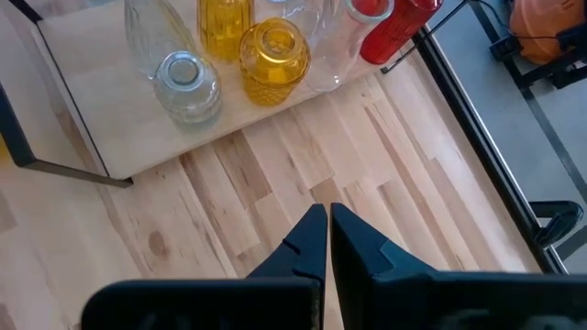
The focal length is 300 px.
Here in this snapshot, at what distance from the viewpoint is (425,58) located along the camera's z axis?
485 millimetres

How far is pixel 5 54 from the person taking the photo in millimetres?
353

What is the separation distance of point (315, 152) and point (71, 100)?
0.969 ft

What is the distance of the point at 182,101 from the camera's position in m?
0.264

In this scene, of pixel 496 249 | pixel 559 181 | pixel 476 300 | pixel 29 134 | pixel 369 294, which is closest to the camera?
pixel 476 300

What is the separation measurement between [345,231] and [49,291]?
15.55 inches

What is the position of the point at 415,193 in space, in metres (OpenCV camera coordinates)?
(0.173, 0.043, 0.443)

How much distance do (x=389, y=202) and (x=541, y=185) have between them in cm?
164.9

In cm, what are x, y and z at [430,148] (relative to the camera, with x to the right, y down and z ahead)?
(20.5, -2.7, 46.3)

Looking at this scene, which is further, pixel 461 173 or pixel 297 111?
pixel 461 173

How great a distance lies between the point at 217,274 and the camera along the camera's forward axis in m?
0.364

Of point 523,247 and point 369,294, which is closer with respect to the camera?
point 369,294

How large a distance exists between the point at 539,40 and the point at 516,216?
1.502 meters

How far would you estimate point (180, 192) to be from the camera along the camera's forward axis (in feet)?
1.218

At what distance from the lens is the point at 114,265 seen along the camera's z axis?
341mm

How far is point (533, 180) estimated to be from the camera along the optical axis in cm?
158.2

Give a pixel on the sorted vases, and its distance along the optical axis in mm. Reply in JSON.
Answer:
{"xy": [273, 49], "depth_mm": 278}

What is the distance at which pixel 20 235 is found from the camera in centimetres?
32.6
